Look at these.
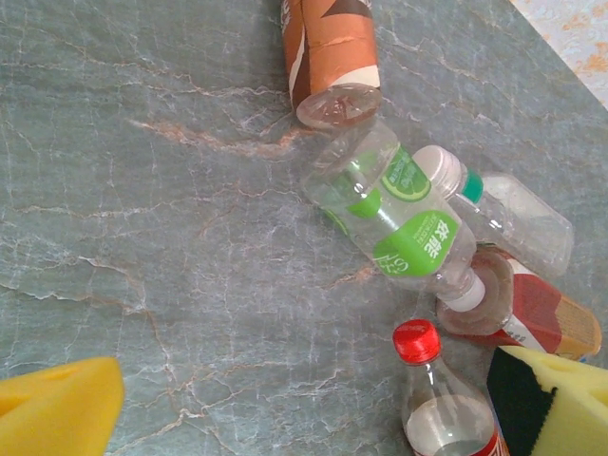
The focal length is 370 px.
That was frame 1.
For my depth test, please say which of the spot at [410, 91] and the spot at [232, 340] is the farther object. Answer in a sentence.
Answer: I think the spot at [410, 91].
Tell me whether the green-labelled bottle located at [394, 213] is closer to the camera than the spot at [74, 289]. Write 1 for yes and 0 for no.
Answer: 0
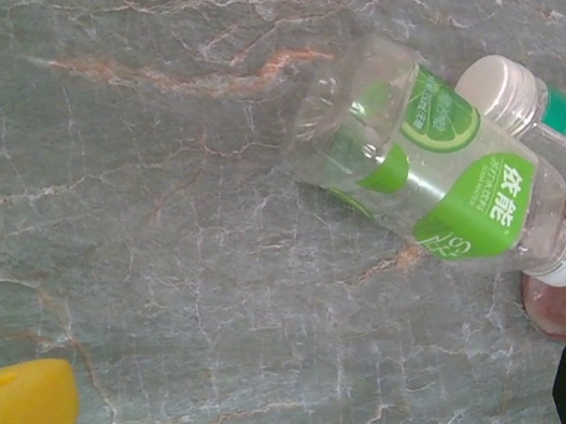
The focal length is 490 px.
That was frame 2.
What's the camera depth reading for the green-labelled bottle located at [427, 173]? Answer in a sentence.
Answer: Its depth is about 18.4cm.
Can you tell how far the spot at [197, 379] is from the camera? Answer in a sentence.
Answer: I'd say 19.5cm.
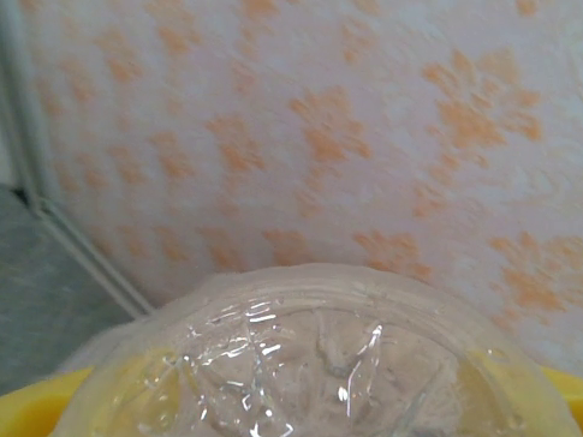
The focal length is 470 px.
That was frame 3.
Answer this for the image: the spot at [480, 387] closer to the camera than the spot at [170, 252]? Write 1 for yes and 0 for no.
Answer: 1
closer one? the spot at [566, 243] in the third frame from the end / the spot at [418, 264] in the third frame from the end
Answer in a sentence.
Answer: The spot at [418, 264] in the third frame from the end is closer to the camera.
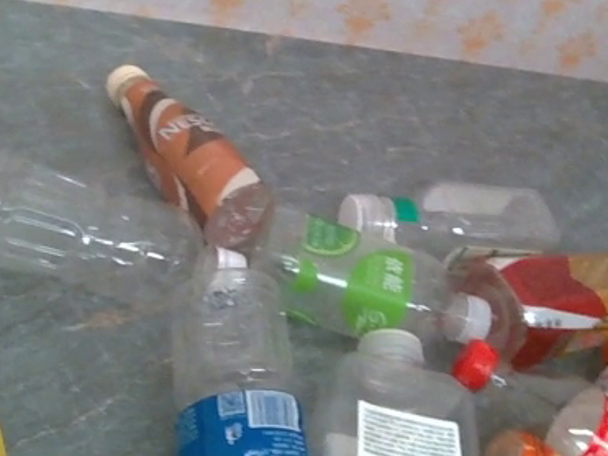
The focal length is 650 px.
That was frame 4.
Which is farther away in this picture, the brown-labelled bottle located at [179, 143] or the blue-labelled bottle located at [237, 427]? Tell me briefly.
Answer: The brown-labelled bottle, by depth.
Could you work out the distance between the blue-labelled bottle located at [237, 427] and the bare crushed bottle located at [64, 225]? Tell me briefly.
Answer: Close to 13.7cm.
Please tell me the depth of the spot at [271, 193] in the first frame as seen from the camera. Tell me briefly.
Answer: 24.7cm or so.
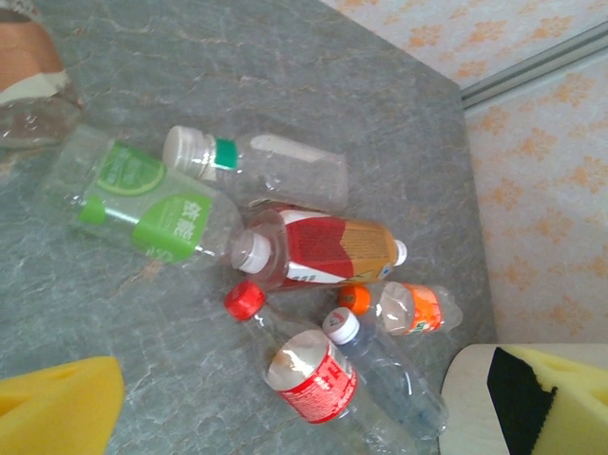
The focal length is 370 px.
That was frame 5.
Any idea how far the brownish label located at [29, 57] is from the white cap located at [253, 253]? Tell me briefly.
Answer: Around 18.3cm, point to point.
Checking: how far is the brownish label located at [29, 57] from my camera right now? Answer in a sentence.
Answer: I'd estimate 20.2cm.
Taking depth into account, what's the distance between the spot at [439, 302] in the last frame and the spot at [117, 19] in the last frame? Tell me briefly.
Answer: 41.7cm
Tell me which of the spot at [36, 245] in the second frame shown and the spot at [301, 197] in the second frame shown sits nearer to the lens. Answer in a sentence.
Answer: I'd say the spot at [36, 245] in the second frame shown.
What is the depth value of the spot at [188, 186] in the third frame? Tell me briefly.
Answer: Roughly 42.0cm from the viewpoint.
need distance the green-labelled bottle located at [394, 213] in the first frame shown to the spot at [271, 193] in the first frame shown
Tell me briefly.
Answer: Straight line: 8.0cm.
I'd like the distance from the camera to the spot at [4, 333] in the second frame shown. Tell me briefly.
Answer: Approximately 17.1cm.
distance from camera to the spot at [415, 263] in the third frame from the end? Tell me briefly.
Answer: Maybe 28.2cm.
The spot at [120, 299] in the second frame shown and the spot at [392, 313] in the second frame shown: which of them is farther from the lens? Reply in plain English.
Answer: Looks like the spot at [392, 313] in the second frame shown.
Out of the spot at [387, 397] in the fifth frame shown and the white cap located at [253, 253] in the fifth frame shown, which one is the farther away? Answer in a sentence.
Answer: The spot at [387, 397] in the fifth frame shown is deeper.
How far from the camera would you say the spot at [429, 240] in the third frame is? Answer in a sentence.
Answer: The camera is 26.5cm from the spot at [429, 240] in the third frame.
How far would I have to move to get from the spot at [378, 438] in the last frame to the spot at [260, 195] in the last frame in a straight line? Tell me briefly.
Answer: Best guess: 26.6cm.
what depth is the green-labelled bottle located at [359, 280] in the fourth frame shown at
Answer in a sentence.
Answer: It's roughly 39.5cm from the lens.
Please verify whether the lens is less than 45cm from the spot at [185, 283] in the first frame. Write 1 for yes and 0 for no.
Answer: 1
